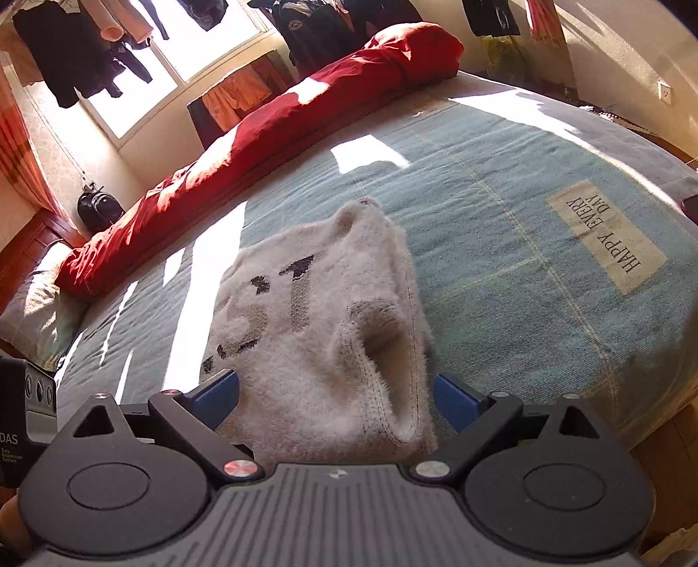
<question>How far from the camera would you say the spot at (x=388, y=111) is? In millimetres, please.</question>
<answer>Approximately 771 millimetres.</answer>
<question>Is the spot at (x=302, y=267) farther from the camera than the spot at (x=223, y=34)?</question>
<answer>No.</answer>
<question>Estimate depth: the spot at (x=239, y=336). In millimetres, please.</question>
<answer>Approximately 294 millimetres.</answer>
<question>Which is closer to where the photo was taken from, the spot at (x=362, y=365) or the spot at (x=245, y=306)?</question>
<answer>The spot at (x=362, y=365).</answer>
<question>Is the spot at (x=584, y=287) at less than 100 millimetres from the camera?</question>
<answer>No.</answer>
